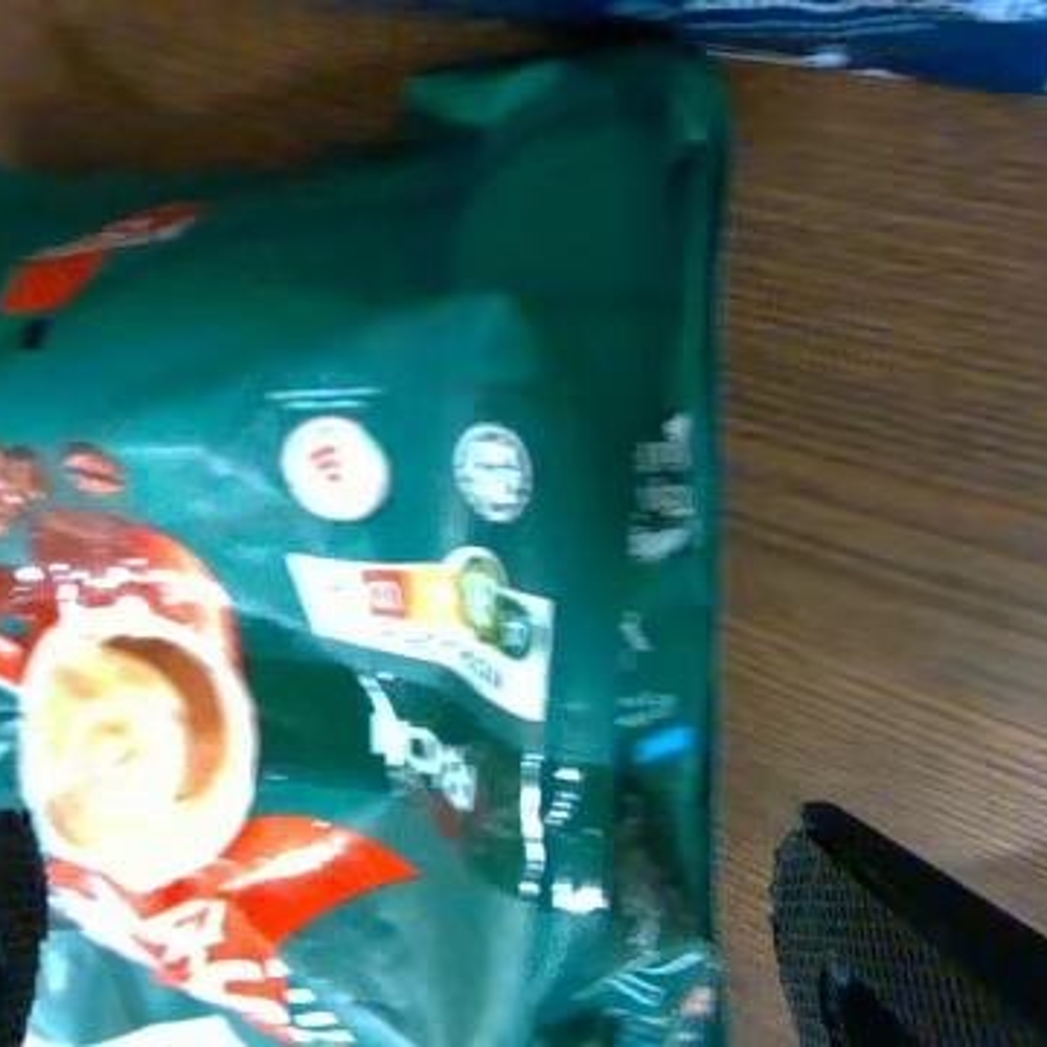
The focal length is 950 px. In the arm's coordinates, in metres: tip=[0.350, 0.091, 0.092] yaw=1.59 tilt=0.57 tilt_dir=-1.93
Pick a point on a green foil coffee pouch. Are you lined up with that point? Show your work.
Green foil coffee pouch: pixel (242, 437)
Going straight down, the gripper lands at: (549, 733)
Offset right in the image ≈ -0.048 m
Offset up in the image ≈ 0.034 m
Image right, in the arm's axes = (cos(yaw), sin(yaw)) = (cos(1.59), sin(1.59)) = (-0.019, 1.000)
Image up, in the arm's axes = (-sin(yaw), cos(yaw)) = (-1.000, -0.019)
Move = offset right · image right + offset up · image up = -0.048 · (-0.019, 1.000) + 0.034 · (-1.000, -0.019) = (-0.033, -0.049) m
Target = tip + move = (0.350, 0.091) + (-0.033, -0.049) = (0.317, 0.042) m
Length of the move = √((-0.033)² + (-0.049)²) = 0.059 m
Lined up (within 0.02 m)? 0.059 ≥ 0.02, so no
